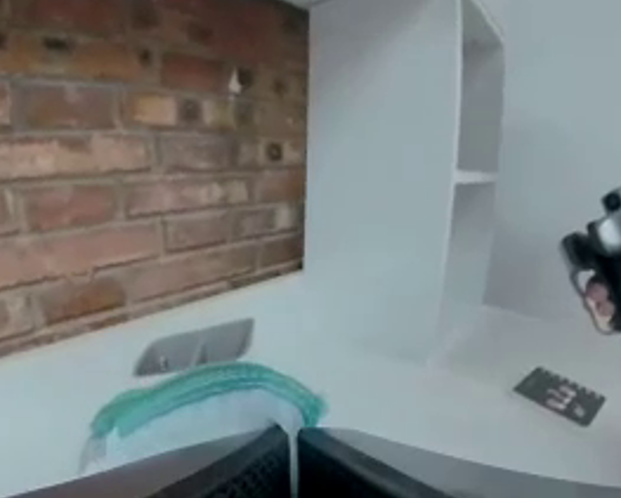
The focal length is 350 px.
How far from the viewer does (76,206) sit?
14.59 inches

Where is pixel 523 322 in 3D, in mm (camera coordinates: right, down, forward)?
(393, 133, 605)

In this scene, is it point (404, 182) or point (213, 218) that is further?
point (213, 218)

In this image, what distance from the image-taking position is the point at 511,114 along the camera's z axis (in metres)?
0.746

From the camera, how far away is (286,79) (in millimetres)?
604

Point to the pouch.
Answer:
[190,407]

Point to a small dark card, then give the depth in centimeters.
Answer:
[558, 395], 38.0 centimeters

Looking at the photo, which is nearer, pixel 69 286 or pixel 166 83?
pixel 69 286

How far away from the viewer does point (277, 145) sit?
2.021ft

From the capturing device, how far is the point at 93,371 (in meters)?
0.318

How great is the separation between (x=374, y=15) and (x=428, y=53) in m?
0.097

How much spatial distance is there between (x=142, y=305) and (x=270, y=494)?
0.433 meters

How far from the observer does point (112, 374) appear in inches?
12.91

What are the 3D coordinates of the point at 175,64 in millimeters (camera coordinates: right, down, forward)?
(-179, -253, 435)

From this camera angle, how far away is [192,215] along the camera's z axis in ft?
1.659

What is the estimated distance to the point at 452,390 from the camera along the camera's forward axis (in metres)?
0.407

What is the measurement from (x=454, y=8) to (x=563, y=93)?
496 mm

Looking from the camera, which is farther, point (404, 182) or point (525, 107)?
point (525, 107)

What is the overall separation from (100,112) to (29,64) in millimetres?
98
